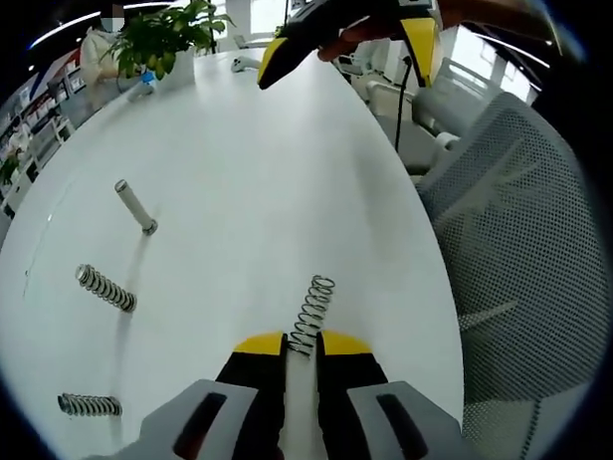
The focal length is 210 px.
Between pixel (x=371, y=275) and pixel (x=245, y=212), the nearer to the camera turns out to be pixel (x=371, y=275).
Measured from the camera, pixel (x=408, y=148) is 31 inches away.
Looking through the camera, pixel (x=200, y=238) is about 6 inches away.
The distance from the camera to pixel (x=201, y=266) is 6 inches.
The actual distance between pixel (x=286, y=402) and pixel (x=200, y=238) is close to 5 inches.
